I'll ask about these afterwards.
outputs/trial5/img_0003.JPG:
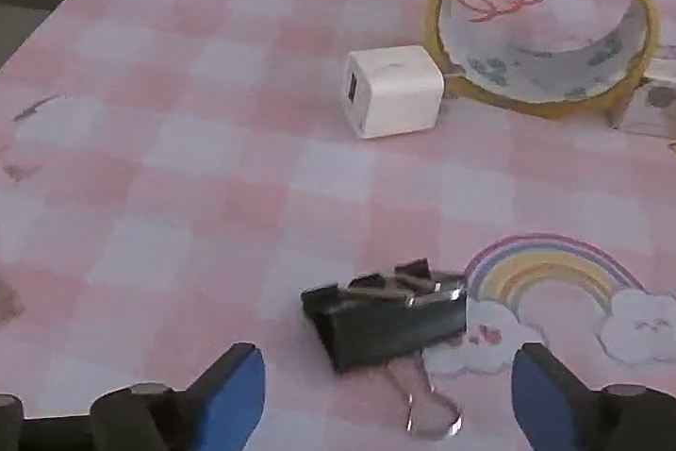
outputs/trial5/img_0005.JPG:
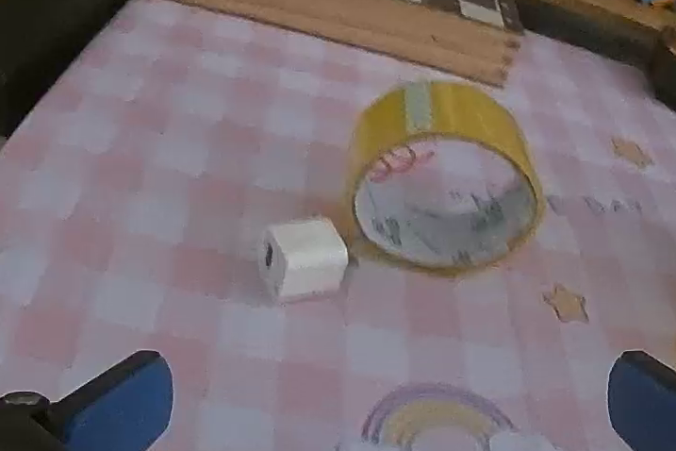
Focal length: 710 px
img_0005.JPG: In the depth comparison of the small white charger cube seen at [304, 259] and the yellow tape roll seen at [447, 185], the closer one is the small white charger cube.
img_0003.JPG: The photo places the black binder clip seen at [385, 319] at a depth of 18.7 centimetres.
